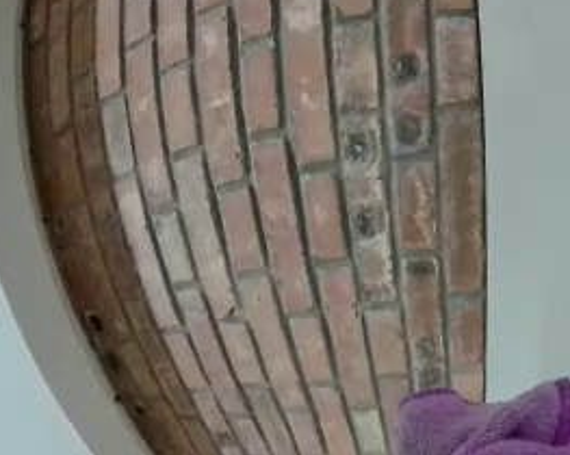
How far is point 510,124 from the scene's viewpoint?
27.8cm

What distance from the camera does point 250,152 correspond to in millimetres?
474

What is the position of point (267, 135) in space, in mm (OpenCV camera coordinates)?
(-25, -116, 462)

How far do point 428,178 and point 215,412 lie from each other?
537 mm

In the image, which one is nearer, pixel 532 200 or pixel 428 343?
pixel 532 200

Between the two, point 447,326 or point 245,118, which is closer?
point 447,326

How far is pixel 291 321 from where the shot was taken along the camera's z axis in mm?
490

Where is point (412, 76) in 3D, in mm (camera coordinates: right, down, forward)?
(134, -188, 389)

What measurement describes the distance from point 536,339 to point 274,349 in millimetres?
391

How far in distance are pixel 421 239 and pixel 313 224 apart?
5.63 inches

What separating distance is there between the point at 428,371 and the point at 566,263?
32.3cm

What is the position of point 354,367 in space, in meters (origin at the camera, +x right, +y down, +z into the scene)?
(0.095, 0.208, 0.467)

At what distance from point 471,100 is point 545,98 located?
17.5cm

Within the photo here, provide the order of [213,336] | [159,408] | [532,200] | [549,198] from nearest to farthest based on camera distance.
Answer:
[549,198]
[532,200]
[213,336]
[159,408]

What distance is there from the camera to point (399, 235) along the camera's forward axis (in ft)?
1.364

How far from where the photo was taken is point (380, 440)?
0.474 meters

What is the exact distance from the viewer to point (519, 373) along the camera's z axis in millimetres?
261

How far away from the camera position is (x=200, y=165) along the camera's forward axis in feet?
1.649

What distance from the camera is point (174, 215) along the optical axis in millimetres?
529

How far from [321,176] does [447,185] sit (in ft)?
0.515

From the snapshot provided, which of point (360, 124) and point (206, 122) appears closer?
point (360, 124)

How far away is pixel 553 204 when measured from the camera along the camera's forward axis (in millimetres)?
194

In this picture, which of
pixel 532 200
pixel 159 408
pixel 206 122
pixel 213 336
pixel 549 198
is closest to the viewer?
pixel 549 198
